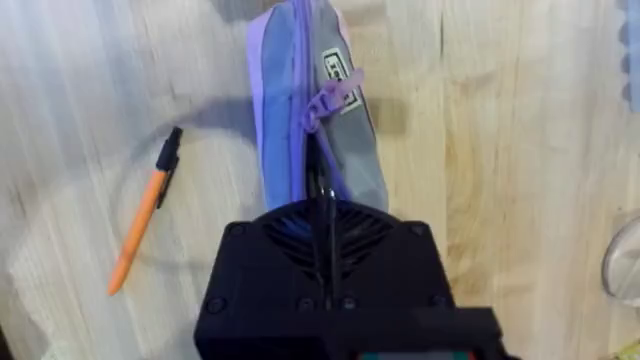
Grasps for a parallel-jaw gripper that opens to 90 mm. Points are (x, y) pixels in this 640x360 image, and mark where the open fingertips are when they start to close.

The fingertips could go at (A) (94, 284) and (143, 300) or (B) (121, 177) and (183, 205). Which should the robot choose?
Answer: B

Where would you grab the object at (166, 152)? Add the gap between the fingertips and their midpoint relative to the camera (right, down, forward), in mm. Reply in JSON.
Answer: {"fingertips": [[115, 189], [178, 225]], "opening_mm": 54, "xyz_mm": [-139, 26, 287]}

